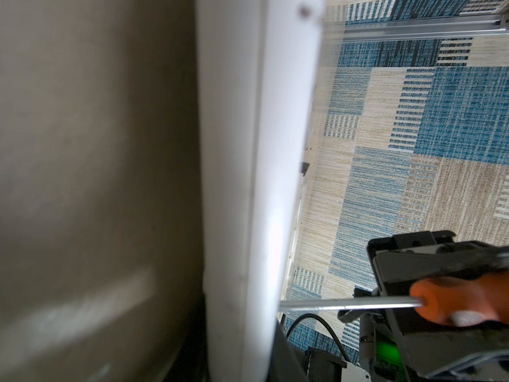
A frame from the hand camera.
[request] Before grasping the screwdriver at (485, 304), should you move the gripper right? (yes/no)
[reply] yes
